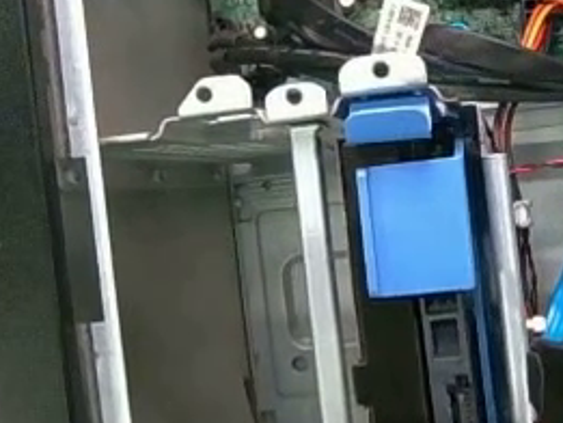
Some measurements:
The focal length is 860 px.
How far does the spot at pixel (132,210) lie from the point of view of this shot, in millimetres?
Estimated at 238 millimetres.
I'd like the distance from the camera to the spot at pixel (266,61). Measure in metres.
Maybe 0.268 metres.
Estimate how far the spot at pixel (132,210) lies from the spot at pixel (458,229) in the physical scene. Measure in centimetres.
I'd say 10.3 centimetres.
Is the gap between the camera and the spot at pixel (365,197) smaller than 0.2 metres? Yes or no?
Yes.
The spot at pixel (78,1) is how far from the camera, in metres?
Roughly 0.172 metres from the viewpoint.
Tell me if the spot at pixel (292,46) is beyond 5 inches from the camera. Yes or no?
Yes.
